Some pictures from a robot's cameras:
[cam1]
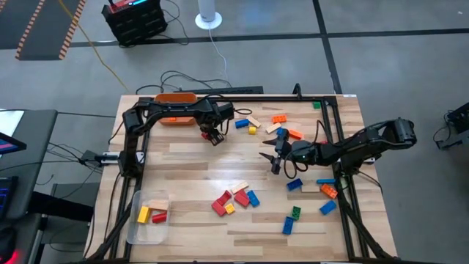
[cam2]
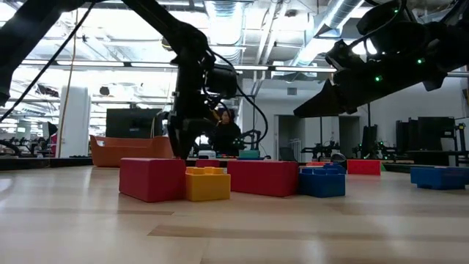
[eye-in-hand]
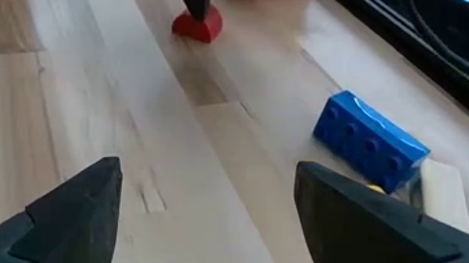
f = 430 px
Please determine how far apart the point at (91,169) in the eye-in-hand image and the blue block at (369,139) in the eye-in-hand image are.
213 mm
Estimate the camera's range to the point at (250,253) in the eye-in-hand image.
228 mm
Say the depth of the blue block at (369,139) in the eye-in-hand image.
276 mm
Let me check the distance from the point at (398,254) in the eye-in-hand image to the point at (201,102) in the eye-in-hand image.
244 mm
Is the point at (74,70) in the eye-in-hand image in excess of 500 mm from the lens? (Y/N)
N
